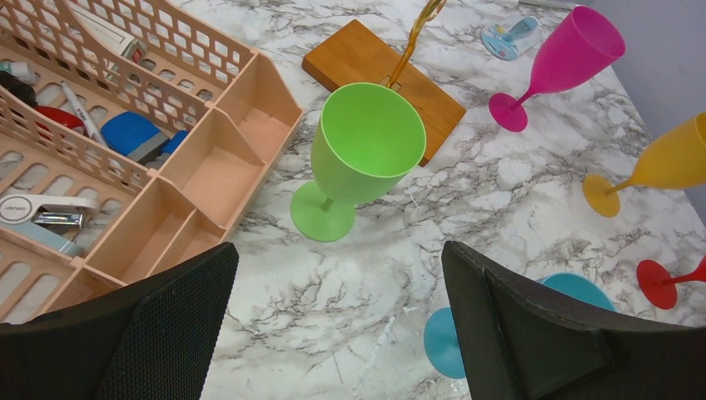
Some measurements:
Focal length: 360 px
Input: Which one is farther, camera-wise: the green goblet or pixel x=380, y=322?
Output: Pixel x=380, y=322, I'd say.
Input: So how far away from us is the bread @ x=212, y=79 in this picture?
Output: The camera can't see the bread from here.
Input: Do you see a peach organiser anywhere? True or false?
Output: True.
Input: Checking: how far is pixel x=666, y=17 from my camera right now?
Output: Somewhere near 69.4 centimetres.
